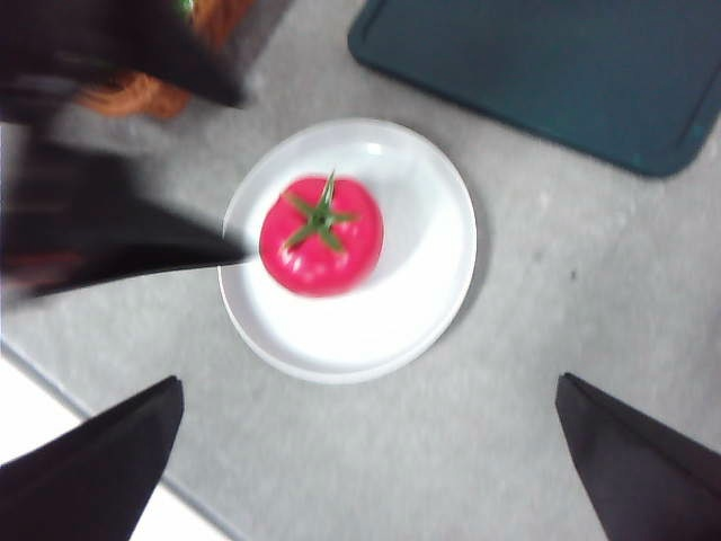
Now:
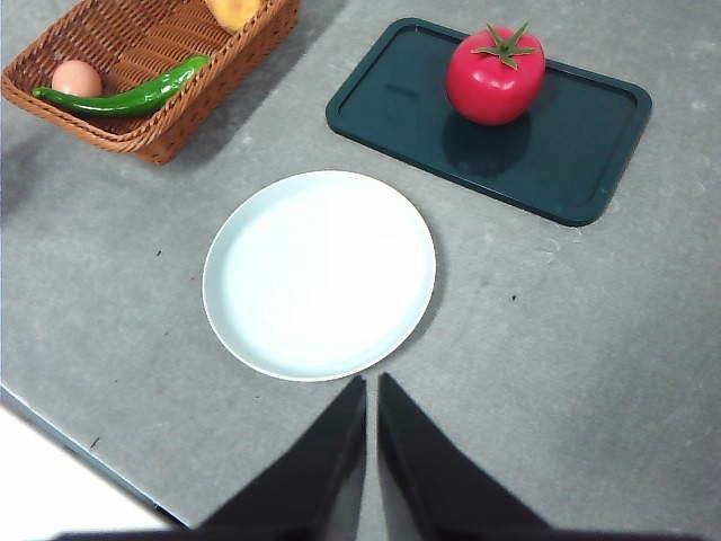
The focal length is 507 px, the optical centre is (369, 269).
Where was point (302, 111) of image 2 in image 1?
[320, 39]
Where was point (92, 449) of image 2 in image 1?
hidden
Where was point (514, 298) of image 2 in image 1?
[573, 275]
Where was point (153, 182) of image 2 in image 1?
[163, 140]
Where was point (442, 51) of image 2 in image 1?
out of view
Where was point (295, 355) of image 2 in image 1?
[320, 344]
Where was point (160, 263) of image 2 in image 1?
hidden
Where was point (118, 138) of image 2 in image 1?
[112, 99]
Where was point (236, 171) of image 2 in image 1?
[249, 123]
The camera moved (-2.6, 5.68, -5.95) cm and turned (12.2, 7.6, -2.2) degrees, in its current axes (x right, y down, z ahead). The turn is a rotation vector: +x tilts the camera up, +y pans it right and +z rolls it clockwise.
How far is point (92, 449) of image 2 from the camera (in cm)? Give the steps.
Same point in image 1: hidden, so can't triangulate
Estimated depth: about 37.1 cm
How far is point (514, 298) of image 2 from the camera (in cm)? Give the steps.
Same point in image 1: (573, 275)
Lens distortion: small
Corrected for the turn = (573, 275) rotated by (-12.2, -7.6, 2.2) degrees = (500, 389)
Disparity in y = 389 - 298 = 91 px
Pixels from centre = 389 - 269 = 120 px
Depth = (focal length * move down - pixels from centre * move ahead) / disparity = (507 * 5.68 - 120 * (-5.95)) / 91 = (2879.76 - (-714)) / 91 = 3593.76 / 91 = 39.5 cm
